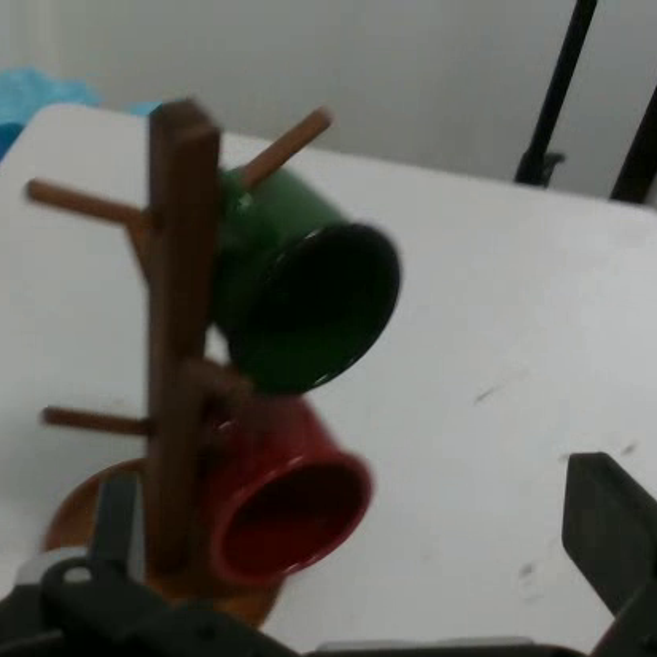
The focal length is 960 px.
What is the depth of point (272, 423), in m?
0.499
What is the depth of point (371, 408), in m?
0.678
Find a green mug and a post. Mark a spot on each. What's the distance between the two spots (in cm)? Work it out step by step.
Green mug: pixel (304, 287), depth ≈ 45.5 cm
Post: pixel (182, 350), depth ≈ 43.6 cm
Gap in the image plane ≈ 6.6 cm
Depth gap = 45.5 − 43.6 = 1.9 cm
Total distance = √(gap in the image plane² + depth gap²) = √(6.6² + 1.9²) = 6.9 cm
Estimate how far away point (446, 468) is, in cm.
64.6
